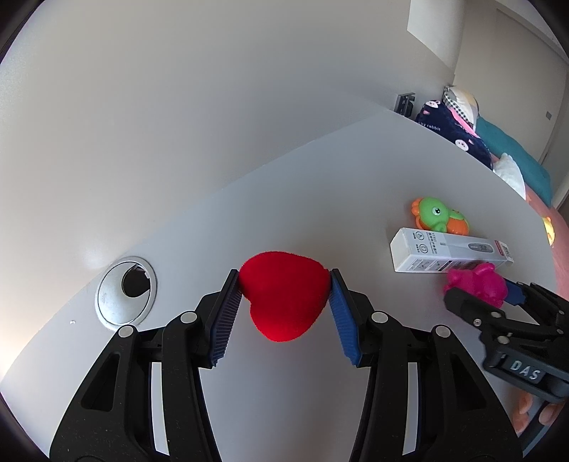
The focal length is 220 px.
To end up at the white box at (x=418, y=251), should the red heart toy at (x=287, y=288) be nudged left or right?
Right.

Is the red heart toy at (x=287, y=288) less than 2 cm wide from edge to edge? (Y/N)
N.

